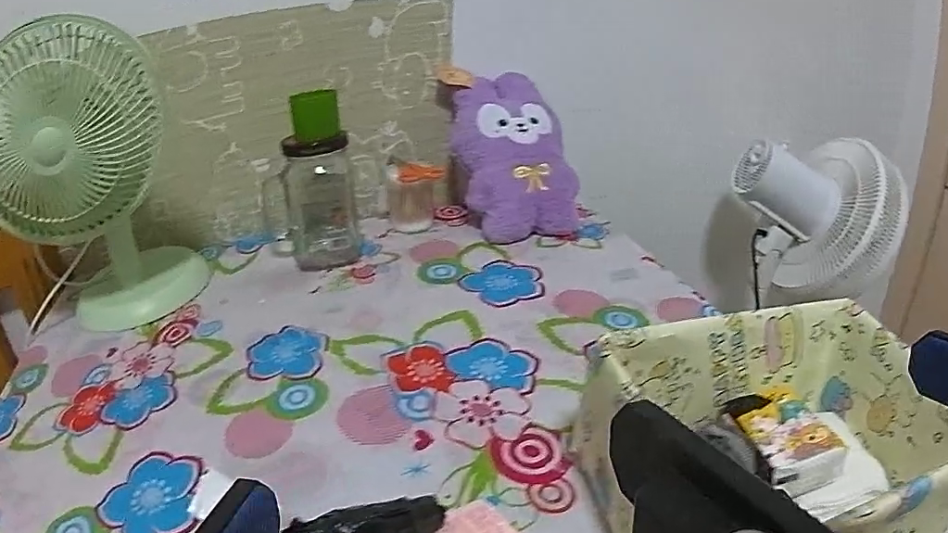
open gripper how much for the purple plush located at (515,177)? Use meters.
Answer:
roughly 0.11 m
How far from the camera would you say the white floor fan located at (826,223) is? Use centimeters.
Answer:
74 cm from the camera.
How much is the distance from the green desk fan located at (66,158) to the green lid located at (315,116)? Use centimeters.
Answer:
It's about 25 cm.
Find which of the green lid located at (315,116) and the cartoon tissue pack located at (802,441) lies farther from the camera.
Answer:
Looks like the green lid.
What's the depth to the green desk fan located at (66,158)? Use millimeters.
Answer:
Somewhere near 359 mm.
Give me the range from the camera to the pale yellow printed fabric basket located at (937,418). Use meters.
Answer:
0.26 m or so.
